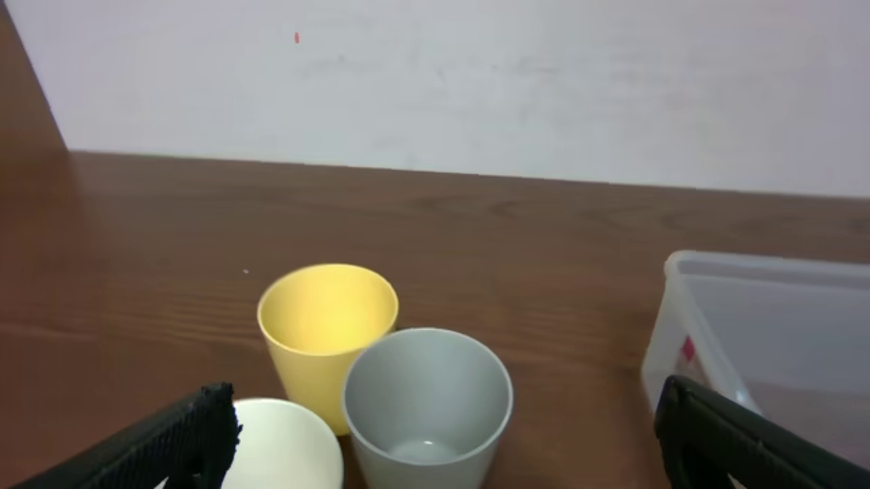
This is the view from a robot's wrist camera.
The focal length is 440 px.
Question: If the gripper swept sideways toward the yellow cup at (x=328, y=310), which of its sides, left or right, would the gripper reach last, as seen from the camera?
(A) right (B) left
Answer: B

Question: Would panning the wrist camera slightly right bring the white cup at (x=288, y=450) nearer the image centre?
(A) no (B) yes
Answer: A

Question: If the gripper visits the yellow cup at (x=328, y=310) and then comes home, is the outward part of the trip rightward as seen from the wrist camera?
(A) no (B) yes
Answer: A

